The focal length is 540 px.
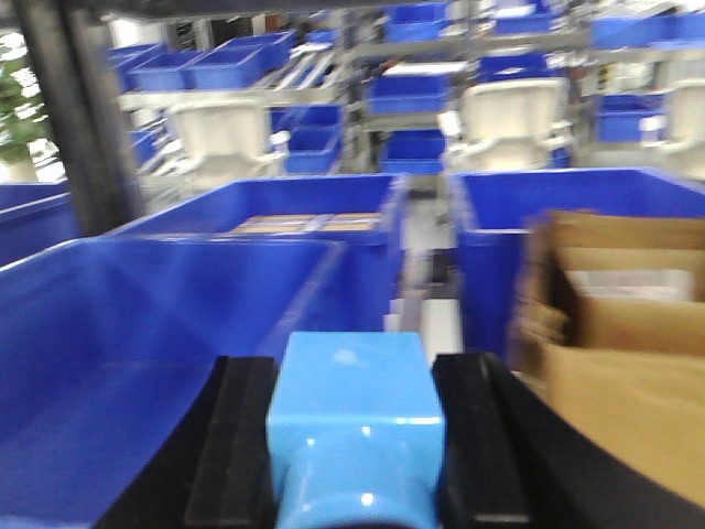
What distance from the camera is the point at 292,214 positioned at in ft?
3.599

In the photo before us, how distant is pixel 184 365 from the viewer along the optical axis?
1.994 ft

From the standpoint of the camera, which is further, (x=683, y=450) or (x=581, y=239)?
(x=581, y=239)

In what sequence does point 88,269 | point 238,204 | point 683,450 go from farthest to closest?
1. point 238,204
2. point 88,269
3. point 683,450

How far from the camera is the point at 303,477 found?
8.7 cm

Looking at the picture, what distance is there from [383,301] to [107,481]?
31.9cm

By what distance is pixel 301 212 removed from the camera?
1.093 m

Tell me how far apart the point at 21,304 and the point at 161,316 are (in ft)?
0.503

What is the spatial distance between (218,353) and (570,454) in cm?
57.0

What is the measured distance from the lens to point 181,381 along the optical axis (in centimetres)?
58.0

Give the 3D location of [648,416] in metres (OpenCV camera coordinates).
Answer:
(0.170, 0.096, 0.316)

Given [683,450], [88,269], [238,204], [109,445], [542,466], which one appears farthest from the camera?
[238,204]

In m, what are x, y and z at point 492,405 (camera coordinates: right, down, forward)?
(0.025, 0.028, 0.098)

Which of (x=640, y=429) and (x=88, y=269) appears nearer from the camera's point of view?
(x=640, y=429)

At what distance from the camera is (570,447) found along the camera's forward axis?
0.084m

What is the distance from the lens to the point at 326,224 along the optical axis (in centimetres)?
95.9

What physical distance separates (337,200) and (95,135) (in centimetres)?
45.1

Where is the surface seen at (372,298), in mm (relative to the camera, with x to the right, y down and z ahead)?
(23, 54, 589)

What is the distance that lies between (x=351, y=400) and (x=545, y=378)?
222 millimetres

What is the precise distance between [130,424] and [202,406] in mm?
475

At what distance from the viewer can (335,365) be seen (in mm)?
107

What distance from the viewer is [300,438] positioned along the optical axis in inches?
3.63

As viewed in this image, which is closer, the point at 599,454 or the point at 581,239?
the point at 599,454
